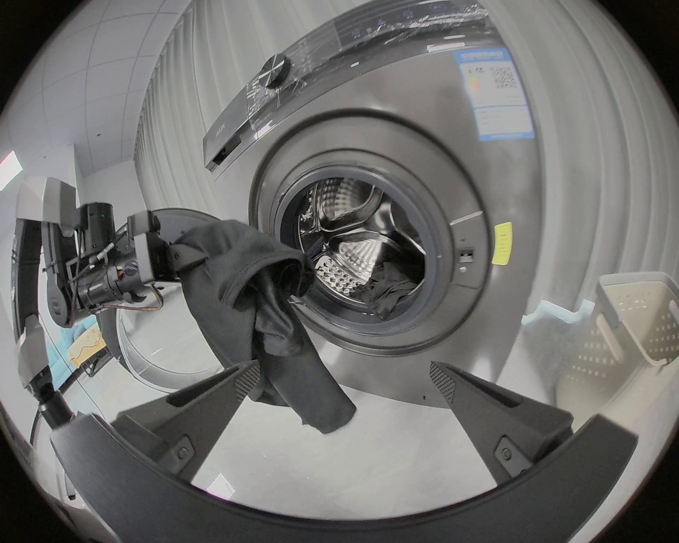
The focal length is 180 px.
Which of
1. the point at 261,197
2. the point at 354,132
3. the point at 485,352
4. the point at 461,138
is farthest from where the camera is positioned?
the point at 261,197

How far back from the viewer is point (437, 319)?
280 mm

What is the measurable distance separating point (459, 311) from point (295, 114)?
0.39m

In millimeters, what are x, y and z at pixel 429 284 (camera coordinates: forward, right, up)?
(257, 133, -19)

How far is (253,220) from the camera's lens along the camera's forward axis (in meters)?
0.37

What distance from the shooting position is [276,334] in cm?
17.9

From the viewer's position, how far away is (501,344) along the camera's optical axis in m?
0.23

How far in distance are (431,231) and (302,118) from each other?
237mm

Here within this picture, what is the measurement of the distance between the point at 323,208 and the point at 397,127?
0.47 metres

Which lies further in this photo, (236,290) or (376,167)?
(376,167)

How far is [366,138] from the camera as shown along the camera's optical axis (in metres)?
0.20

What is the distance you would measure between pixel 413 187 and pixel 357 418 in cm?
60.2

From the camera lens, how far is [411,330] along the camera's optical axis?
31.8 cm

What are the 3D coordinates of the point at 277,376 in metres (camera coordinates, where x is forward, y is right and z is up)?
(0.211, -0.081, -0.136)

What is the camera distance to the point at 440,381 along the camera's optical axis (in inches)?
3.34

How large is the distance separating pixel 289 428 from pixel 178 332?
154.1 centimetres

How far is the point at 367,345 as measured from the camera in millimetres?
398

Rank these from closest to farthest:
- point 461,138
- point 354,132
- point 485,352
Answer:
point 461,138 → point 354,132 → point 485,352

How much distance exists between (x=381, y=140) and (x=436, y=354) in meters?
0.36

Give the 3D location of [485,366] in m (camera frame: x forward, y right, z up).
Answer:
(0.265, 0.275, -0.179)

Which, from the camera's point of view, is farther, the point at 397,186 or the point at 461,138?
the point at 397,186

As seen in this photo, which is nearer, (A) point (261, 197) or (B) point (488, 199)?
(B) point (488, 199)

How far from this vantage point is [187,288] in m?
0.17
